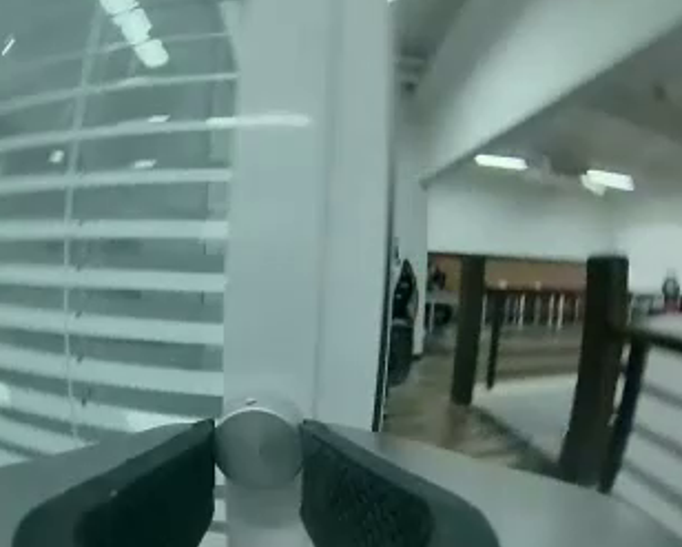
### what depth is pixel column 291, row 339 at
123 mm.

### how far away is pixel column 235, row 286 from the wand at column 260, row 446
57 mm.

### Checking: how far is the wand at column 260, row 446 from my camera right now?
103 mm.

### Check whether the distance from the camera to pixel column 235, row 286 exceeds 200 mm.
Nope.

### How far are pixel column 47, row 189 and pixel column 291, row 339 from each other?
135 mm.

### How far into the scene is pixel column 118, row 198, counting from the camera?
122 mm.

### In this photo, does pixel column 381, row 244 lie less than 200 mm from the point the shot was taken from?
Yep.

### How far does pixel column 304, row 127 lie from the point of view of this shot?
112 mm.

